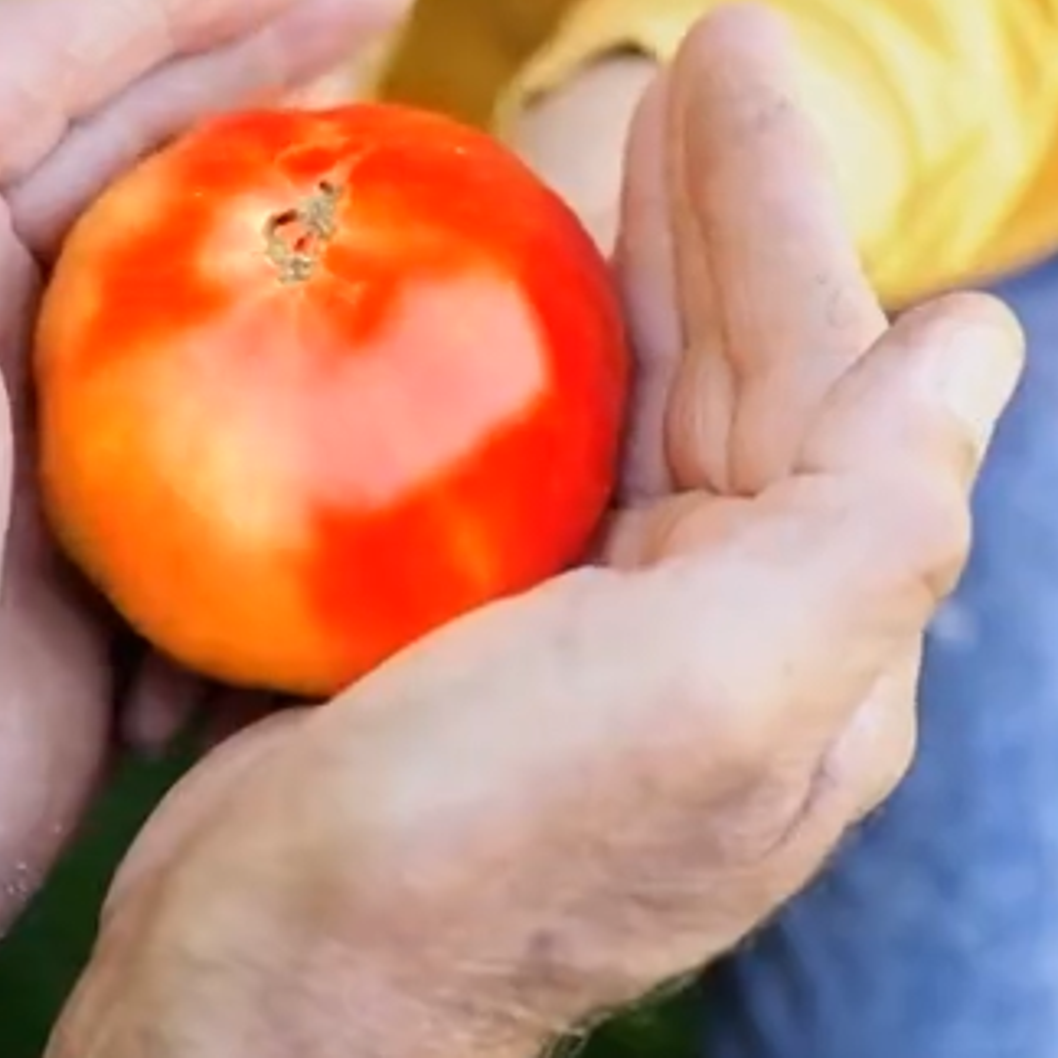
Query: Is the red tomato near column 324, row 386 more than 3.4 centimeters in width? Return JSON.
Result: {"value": true}
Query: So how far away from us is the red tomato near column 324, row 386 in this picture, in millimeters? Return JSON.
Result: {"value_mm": 583}
